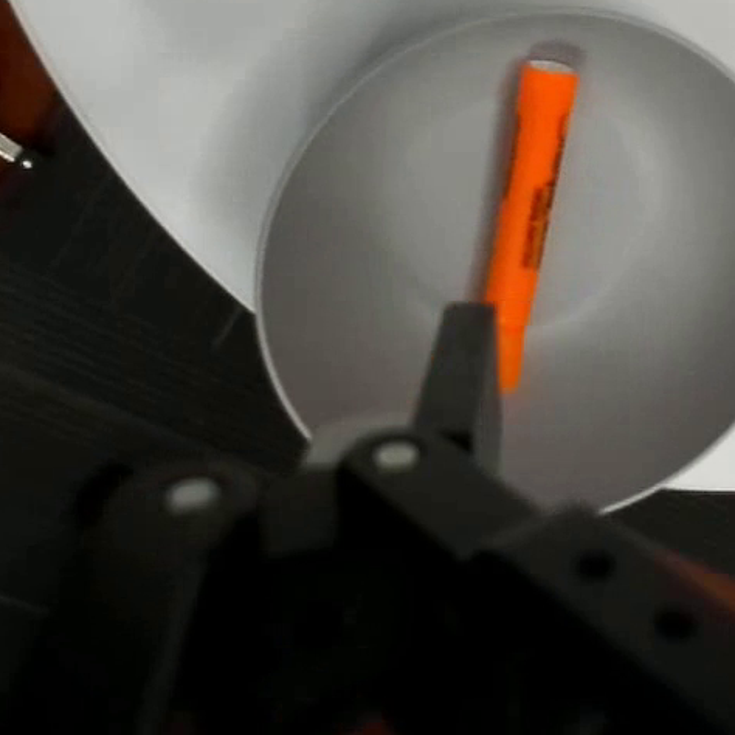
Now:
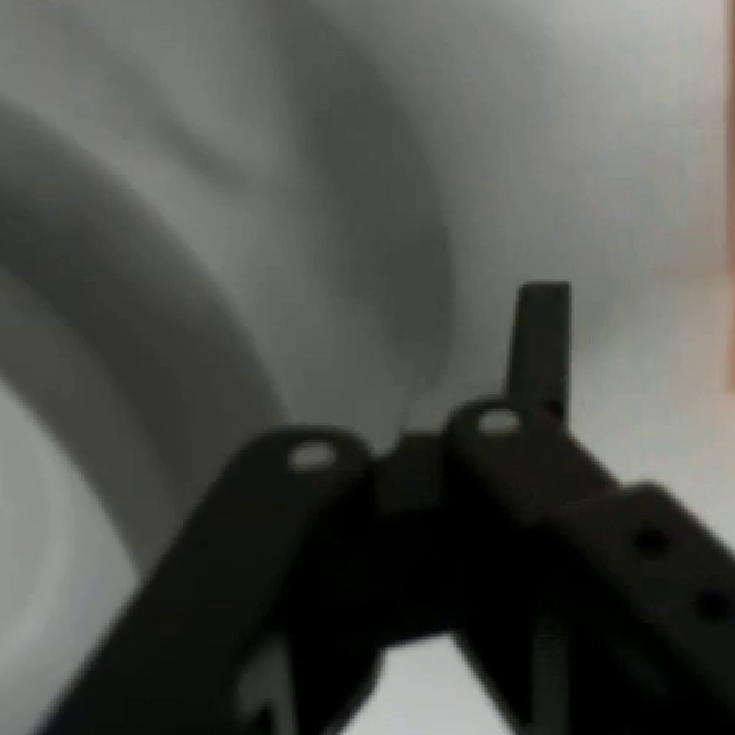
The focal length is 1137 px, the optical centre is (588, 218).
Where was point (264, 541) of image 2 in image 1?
on the gripper
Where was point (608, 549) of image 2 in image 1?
on the gripper
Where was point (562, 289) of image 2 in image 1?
on the gripper
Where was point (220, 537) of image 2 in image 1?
on the gripper
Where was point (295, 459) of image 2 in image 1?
on the gripper
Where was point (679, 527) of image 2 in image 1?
on the gripper
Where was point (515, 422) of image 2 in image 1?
on the gripper
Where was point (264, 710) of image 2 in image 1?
on the gripper
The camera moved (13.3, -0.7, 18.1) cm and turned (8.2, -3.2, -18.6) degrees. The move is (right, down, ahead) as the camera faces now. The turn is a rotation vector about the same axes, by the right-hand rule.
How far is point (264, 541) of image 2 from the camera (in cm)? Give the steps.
In image 1: it moves with the camera, so can't triangulate
Depth ≈ 10.1 cm
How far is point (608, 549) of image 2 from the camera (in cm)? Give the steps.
In image 1: it moves with the camera, so can't triangulate
Depth ≈ 9.2 cm
